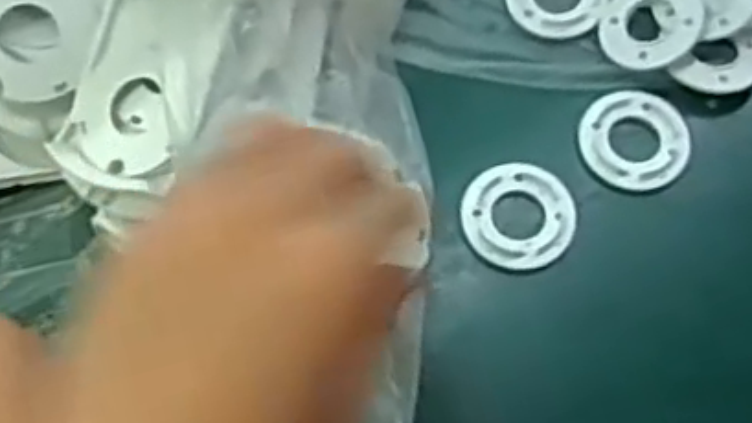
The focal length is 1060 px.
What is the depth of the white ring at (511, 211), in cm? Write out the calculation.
Endpoints: (459, 217), (577, 217)
Actual size ≈ 4.7 cm
Apparent size = 577 - 459 = 118 px
Depth = focal length · actual size / apparent size = 1060 · 4.7 / 118 = 42.2 cm
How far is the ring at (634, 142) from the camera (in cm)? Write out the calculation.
Endpoints: (576, 142), (692, 142)
Actual size ≈ 4.8 cm
Apparent size = 692 - 576 = 116 px
Depth = focal length · actual size / apparent size = 1060 · 4.8 / 116 = 43.9 cm
